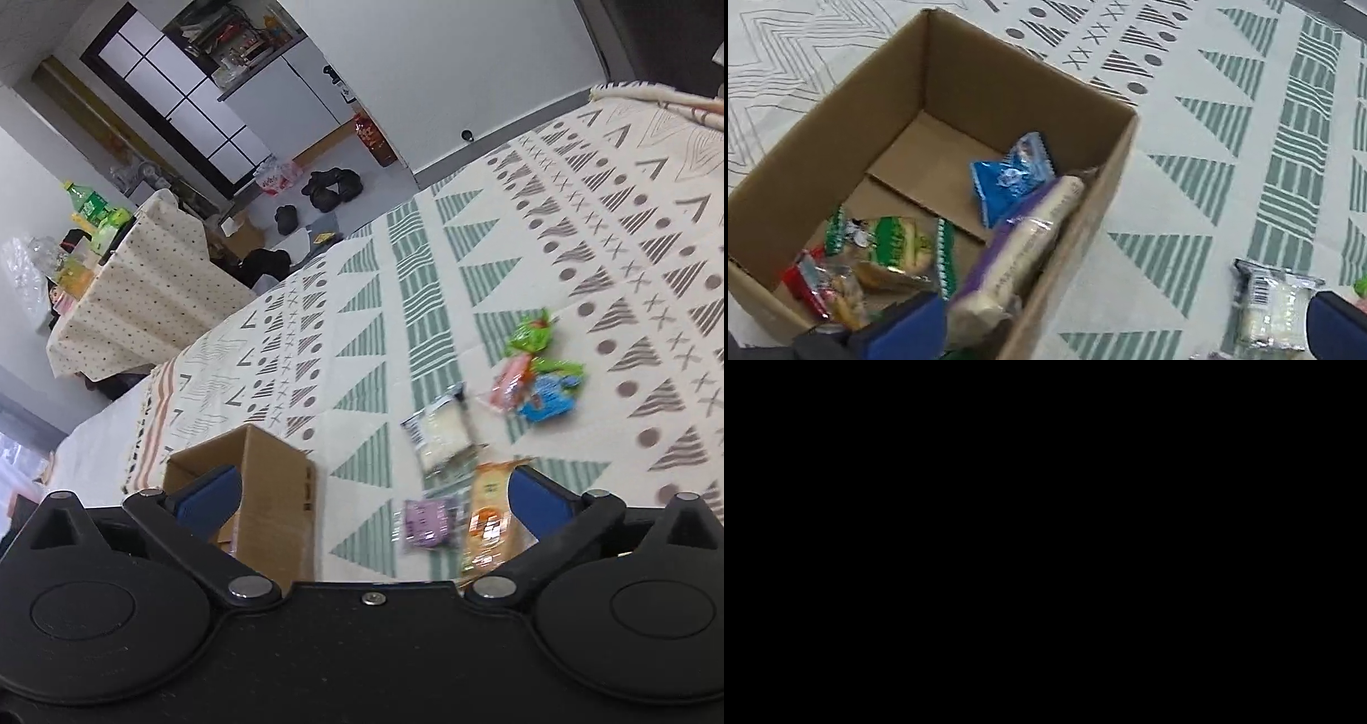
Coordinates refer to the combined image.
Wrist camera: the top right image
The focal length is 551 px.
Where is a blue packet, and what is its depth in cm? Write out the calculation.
Pixel: (1010, 179)
Endpoints: (977, 198), (1050, 160)
Span in the image = √((1050 − 977)² + (198 − 160)²) = 82 px
True span ≈ 5.2 cm
Depth = focal length × true span ÷ span in the image = 551 × 5.2 ÷ 82 = 34.9 cm
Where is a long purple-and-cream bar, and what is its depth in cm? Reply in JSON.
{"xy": [1019, 245], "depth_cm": 27.1}
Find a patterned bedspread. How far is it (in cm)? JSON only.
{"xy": [1208, 86], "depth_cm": 51.2}
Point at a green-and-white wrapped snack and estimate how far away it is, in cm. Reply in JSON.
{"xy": [897, 249], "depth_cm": 29.0}
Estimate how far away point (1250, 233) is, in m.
0.42
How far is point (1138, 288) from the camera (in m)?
0.36
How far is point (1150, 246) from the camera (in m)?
0.38
